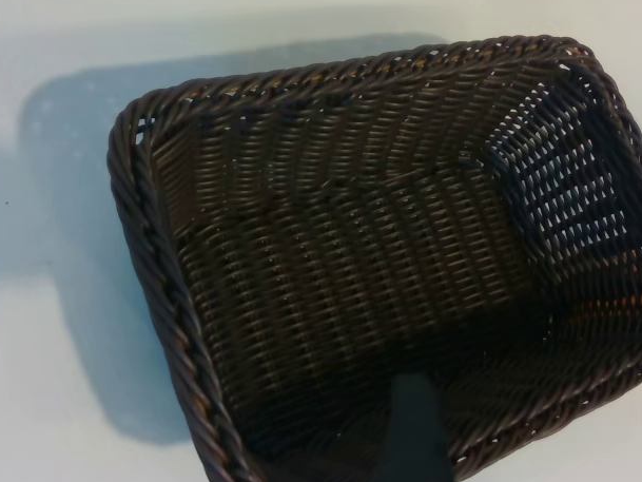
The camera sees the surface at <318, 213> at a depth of 19.3 cm.
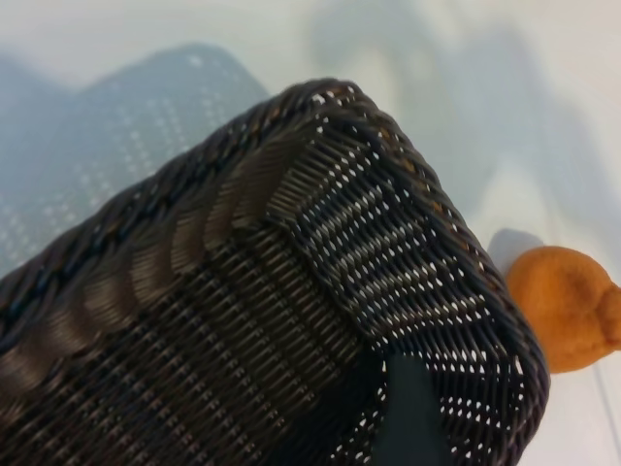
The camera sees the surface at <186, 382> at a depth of 16.8 cm.
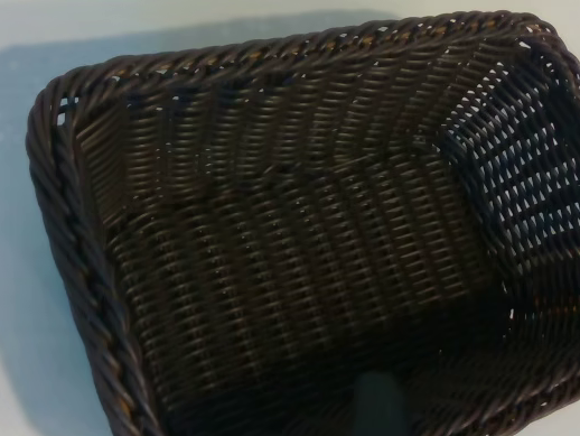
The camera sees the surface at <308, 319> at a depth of 19.0 cm.
